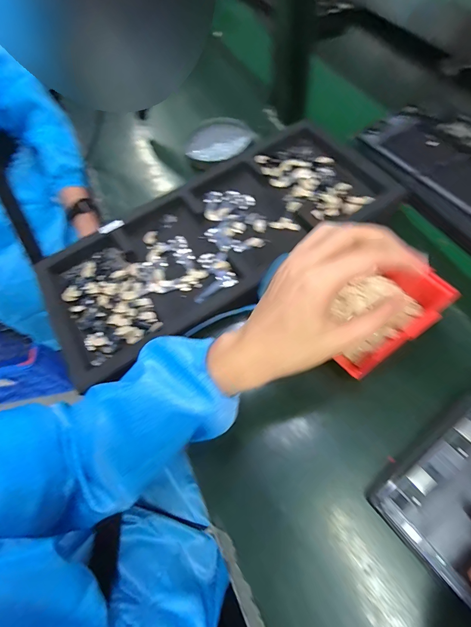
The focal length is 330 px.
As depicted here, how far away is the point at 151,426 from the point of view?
28.4cm

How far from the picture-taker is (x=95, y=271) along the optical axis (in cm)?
47.7

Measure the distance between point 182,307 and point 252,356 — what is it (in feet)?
0.614

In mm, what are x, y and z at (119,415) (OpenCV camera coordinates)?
(-102, 90, 293)

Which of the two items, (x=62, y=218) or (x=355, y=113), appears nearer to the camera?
(x=62, y=218)

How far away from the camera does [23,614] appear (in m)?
0.230

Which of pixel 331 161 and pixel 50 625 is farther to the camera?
pixel 331 161

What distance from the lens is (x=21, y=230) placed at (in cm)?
60.8

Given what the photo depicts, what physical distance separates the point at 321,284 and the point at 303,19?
0.447m

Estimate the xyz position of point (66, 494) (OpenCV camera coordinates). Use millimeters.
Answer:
(-159, 170, 311)

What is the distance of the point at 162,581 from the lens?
0.407 m

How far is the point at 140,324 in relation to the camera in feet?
1.394

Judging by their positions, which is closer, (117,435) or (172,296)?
(117,435)

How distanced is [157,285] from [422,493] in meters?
0.369

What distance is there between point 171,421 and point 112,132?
0.548m

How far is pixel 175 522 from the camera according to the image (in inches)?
18.59

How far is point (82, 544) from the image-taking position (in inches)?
16.21

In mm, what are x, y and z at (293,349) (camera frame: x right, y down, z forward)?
(44, 28, 255)

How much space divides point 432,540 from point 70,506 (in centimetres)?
33.3

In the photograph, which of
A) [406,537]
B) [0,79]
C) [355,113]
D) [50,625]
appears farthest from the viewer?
[355,113]

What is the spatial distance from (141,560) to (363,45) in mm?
1043

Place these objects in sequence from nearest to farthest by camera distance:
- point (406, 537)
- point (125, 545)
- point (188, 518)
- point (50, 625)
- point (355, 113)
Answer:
1. point (50, 625)
2. point (406, 537)
3. point (125, 545)
4. point (188, 518)
5. point (355, 113)

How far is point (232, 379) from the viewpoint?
269 mm
